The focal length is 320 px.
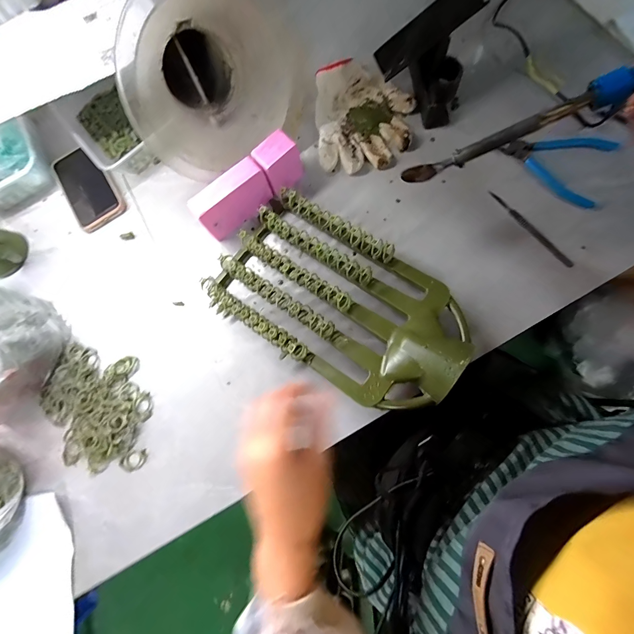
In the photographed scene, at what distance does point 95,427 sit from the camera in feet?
1.363

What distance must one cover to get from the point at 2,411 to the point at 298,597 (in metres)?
0.419

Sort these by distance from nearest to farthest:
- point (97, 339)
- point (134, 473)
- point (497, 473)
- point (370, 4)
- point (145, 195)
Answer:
1. point (497, 473)
2. point (134, 473)
3. point (97, 339)
4. point (145, 195)
5. point (370, 4)

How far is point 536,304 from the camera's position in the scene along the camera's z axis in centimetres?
40.8

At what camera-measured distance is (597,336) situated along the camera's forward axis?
0.855 meters

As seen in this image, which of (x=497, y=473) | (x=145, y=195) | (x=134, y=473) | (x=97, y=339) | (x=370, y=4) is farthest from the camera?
(x=370, y=4)

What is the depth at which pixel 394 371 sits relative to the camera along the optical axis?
14.07 inches

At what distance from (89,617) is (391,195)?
1588 millimetres

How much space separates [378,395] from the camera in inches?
14.02

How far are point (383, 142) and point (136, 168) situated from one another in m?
0.405

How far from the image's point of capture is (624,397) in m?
0.842

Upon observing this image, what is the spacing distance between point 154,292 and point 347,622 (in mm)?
453

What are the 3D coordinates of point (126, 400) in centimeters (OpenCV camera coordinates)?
(-25.6, 11.3, 42.7)

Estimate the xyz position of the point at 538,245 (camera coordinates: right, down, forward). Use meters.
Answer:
(0.295, -0.096, 0.424)

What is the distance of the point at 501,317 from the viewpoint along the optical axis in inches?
16.27

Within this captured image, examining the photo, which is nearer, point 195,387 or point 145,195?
point 195,387

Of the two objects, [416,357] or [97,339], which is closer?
[416,357]

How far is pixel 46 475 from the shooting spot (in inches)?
16.81

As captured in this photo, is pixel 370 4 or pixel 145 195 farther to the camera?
pixel 370 4

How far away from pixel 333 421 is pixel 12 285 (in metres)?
0.546

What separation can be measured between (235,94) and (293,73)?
105 millimetres

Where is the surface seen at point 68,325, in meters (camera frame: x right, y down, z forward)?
(-0.370, 0.013, 0.472)

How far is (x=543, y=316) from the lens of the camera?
0.400 metres
